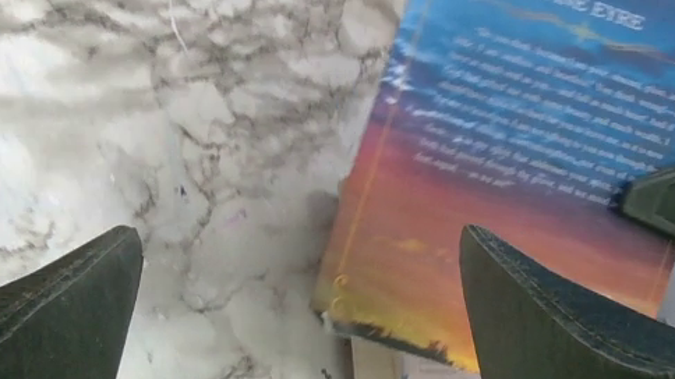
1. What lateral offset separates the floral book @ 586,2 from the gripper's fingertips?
4.6 inches to the right
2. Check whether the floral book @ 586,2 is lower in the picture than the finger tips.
no
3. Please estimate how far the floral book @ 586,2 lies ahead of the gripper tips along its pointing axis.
approx. 5.1 inches
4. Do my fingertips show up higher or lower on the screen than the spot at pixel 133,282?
higher
